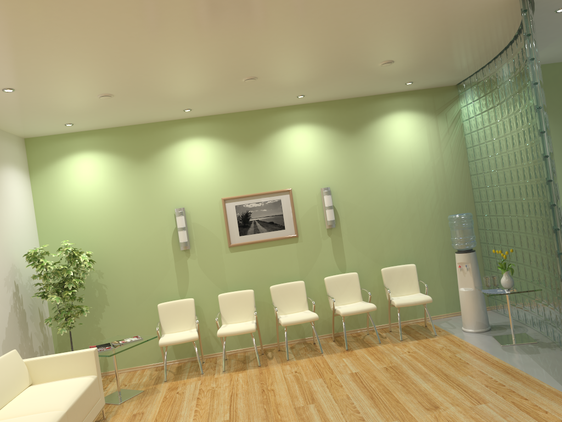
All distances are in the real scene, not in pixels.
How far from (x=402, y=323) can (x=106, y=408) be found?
4069 millimetres

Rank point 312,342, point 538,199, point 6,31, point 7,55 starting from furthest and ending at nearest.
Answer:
point 312,342 > point 538,199 > point 7,55 > point 6,31

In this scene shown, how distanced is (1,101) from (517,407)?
5.52 metres

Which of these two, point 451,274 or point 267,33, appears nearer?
point 267,33

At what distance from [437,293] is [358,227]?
1.52 metres

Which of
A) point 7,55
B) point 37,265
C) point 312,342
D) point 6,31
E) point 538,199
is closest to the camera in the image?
point 6,31

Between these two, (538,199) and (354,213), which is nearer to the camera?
(538,199)

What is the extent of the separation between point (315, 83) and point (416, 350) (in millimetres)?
3430

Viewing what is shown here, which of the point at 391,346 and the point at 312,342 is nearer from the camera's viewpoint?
the point at 391,346

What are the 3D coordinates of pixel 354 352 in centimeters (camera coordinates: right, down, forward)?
(92, 177, 608)

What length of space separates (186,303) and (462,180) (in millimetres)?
4349

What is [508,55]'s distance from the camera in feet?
18.1

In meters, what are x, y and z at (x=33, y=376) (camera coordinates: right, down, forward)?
(-2.50, 1.67, 4.92)

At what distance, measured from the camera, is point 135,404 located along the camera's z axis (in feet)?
17.5

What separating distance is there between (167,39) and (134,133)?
3.08m

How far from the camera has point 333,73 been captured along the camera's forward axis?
5.60 meters

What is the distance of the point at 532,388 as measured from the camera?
4305 mm

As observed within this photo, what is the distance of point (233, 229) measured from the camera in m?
6.84

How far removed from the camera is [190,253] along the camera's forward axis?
267 inches

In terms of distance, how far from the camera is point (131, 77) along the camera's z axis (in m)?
4.70

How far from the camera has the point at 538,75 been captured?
3.94 m

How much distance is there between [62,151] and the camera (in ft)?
21.8

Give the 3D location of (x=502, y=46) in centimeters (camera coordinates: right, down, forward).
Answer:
(249, -185, 547)
